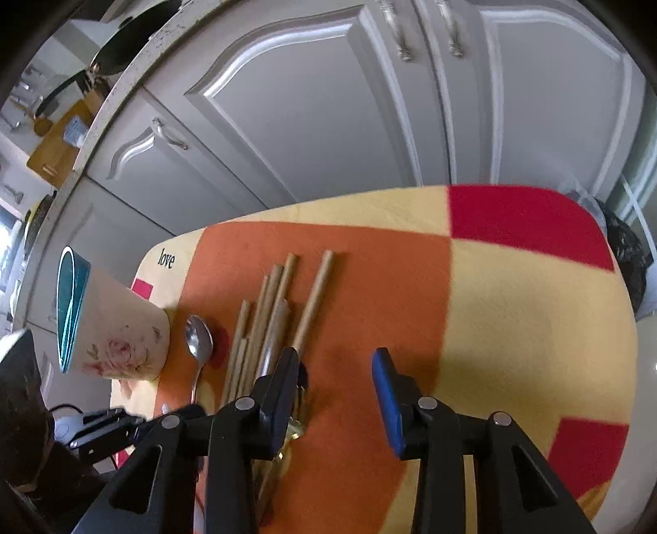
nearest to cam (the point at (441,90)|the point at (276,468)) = The point at (276,468)
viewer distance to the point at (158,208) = 63.0 centimetres
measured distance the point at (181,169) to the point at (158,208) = 24.7 centimetres
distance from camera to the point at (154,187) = 52.7 centimetres
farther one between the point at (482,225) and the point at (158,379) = The point at (158,379)
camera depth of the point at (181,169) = 47.4 centimetres
